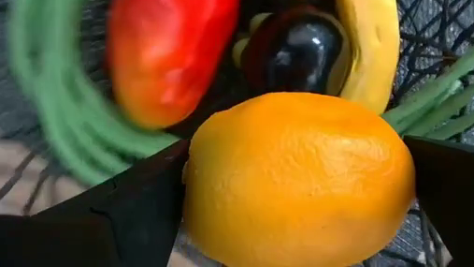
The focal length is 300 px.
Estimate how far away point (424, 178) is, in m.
0.10
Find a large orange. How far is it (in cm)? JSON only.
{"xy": [299, 177], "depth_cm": 7.5}
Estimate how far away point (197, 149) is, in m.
0.09
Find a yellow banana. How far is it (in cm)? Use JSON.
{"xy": [366, 15], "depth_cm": 18.3}
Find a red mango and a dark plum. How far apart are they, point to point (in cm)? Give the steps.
Red mango: at (173, 23), depth ≈ 16.1 cm
Dark plum: at (294, 50), depth ≈ 15.8 cm
Difference across the image ≈ 6.6 cm
Depth difference = 16.1 − 15.8 = 0.3 cm
Straight-line distance = √(difference across the image² + depth difference²) = √(6.6² + 0.3²) = 6.6 cm
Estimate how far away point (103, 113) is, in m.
0.20
